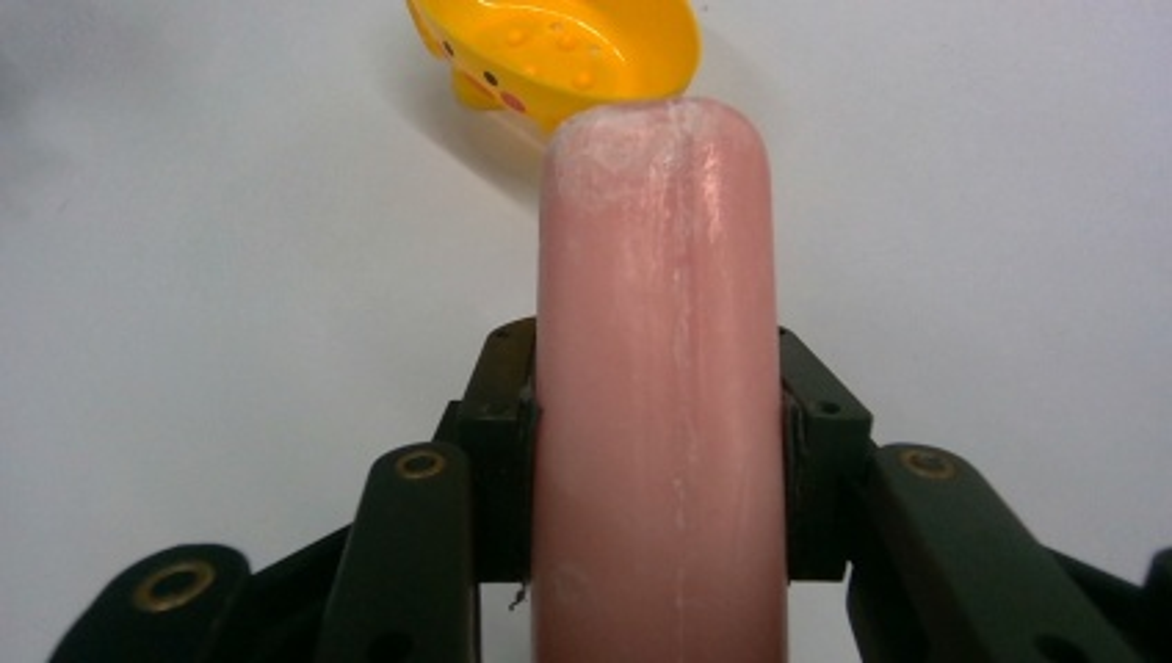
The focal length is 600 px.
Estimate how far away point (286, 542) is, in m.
0.196
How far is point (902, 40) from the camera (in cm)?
25.9
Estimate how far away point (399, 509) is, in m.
0.063
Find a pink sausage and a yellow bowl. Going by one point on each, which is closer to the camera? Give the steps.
Pink sausage: at (656, 484), depth: about 7.1 cm
Yellow bowl: at (551, 59), depth: about 23.7 cm
Comparison: 7.1 < 23.7
Closer: pink sausage
